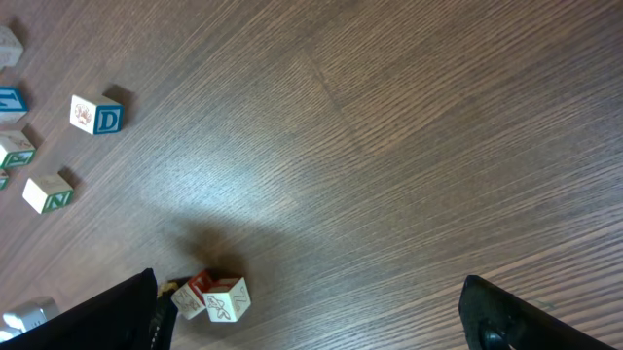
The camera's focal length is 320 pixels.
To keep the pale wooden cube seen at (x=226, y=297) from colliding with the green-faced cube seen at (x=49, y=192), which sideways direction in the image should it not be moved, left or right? Left
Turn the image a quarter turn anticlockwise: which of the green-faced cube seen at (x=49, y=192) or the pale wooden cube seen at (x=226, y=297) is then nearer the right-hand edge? The pale wooden cube
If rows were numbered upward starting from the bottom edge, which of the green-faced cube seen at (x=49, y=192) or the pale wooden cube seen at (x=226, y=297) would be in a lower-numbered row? The pale wooden cube
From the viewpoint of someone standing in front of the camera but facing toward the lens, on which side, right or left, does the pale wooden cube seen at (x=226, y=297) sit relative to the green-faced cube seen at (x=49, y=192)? Left
